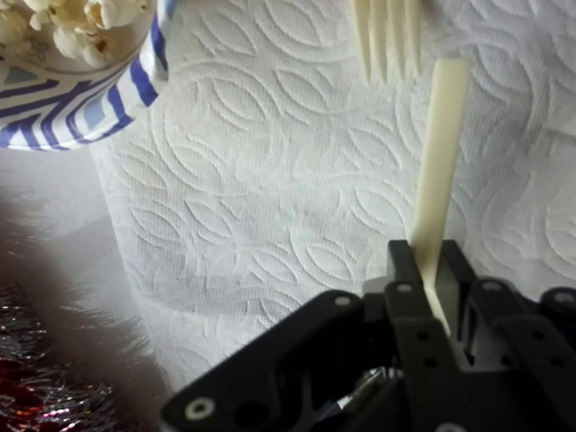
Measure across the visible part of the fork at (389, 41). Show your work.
Actual size: about 2.3 cm
Edges: (358, 41), (419, 41)
Apparent size = 419 - 358 = 61 px
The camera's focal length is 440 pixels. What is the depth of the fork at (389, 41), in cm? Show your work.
Distance = focal length * actual size / apparent size = 440 * 2.3 / 61 = 16.6 cm
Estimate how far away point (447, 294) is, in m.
0.154
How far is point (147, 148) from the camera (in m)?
0.196
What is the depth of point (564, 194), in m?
0.179
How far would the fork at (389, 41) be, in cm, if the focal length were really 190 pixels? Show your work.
Distance = focal length * actual size / apparent size = 190 * 2.3 / 61 = 7.2 cm
